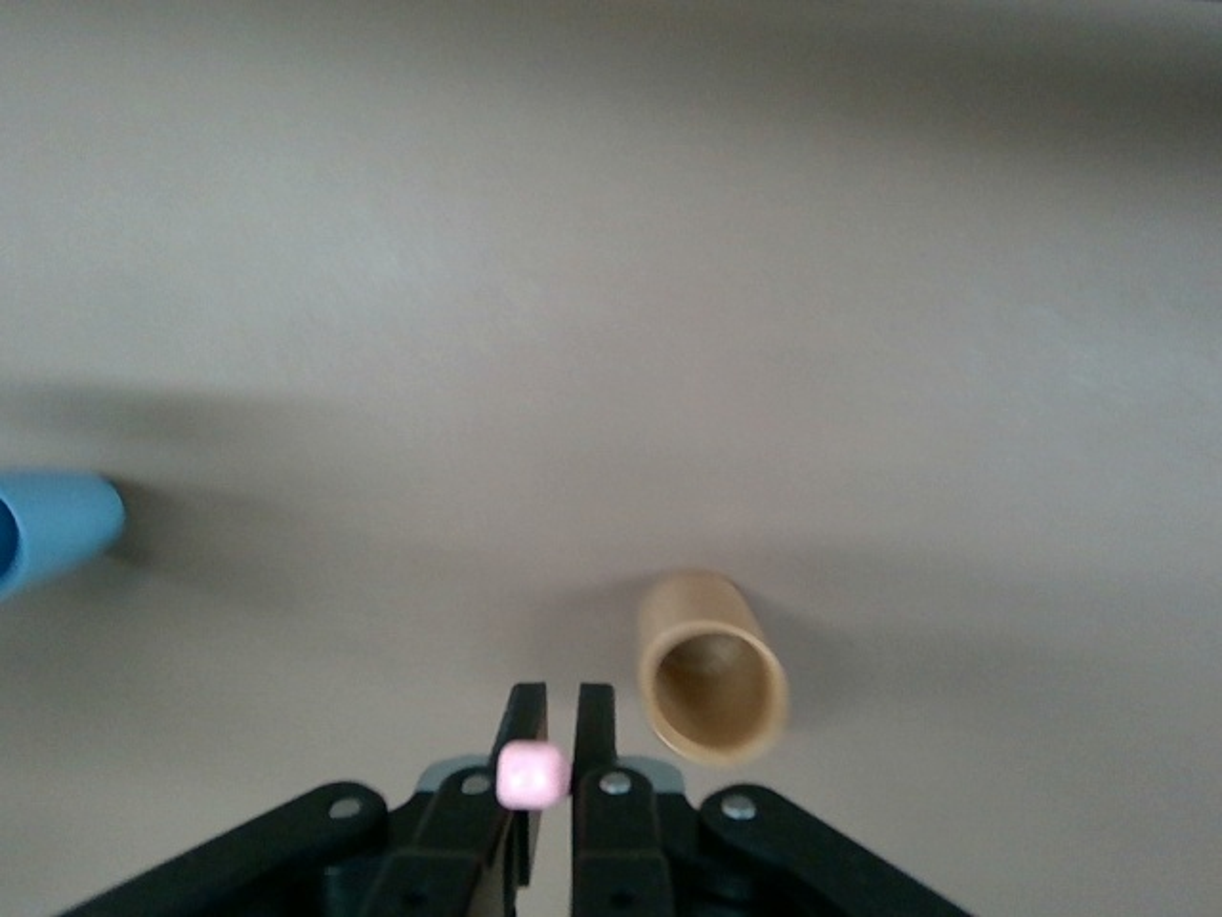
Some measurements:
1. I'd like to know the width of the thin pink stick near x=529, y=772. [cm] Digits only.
1.2
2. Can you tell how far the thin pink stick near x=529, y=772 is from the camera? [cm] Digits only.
12.0
